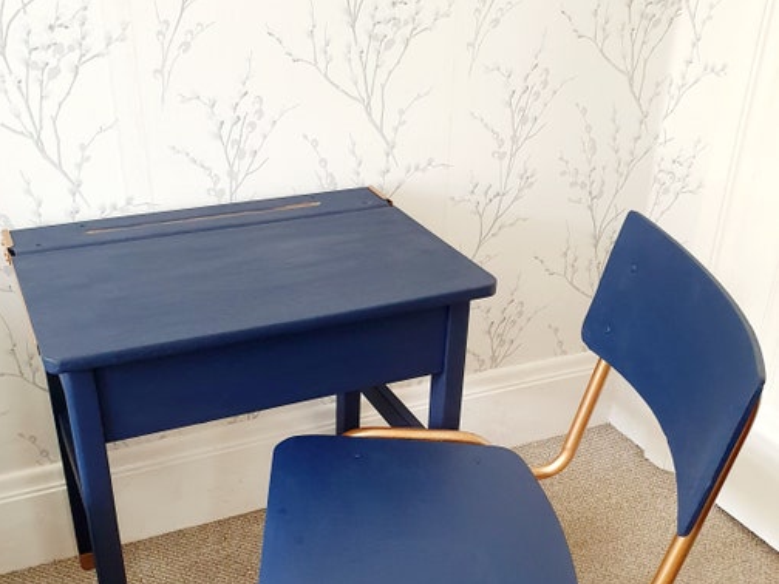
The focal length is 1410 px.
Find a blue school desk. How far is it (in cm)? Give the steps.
Position in the image: (231, 337)
Endpoints: (54, 411), (453, 249)
Apparent span = sqrt((453 - 54)^2 + (411 - 249)^2) = 431 px
Actual span: about 51.3 cm
Depth = focal length * actual span / apparent span = 1410 * 51.3 / 431 = 167.8 cm
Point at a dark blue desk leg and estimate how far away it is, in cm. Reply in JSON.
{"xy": [104, 535], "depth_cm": 166.3}
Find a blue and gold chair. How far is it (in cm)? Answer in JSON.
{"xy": [489, 529], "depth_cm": 158.1}
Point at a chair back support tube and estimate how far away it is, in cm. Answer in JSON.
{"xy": [666, 572], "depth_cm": 144.7}
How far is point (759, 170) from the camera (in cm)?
204.1
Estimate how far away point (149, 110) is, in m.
1.833
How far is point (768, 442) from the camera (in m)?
2.118
